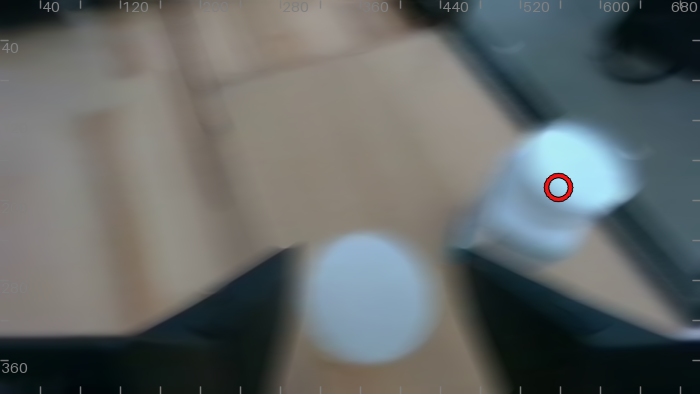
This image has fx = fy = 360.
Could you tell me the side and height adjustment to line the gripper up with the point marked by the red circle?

0.068 m right and 0.013 m up should do it.

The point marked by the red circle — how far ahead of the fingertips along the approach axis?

Looks like 0.030 m.

